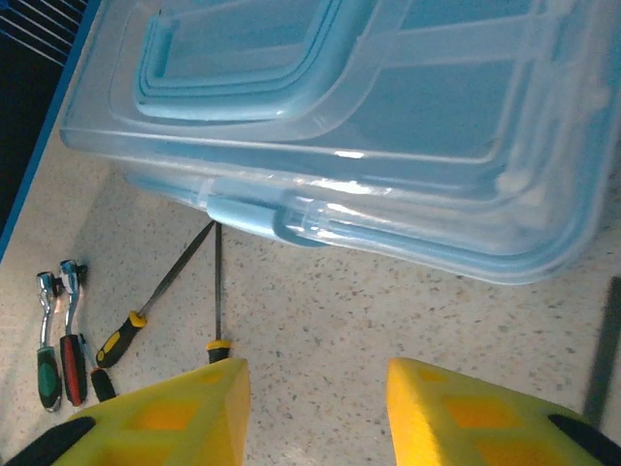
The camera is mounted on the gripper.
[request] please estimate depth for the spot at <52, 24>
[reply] ~59.5 centimeters
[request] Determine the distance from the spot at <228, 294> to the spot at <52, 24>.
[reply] ~59.9 centimeters
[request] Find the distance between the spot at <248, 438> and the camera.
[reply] ~24.8 centimeters
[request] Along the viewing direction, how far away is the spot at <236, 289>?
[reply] ~28.4 centimeters
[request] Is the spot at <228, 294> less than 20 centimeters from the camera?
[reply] nope
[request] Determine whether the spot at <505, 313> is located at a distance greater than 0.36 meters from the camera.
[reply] nope
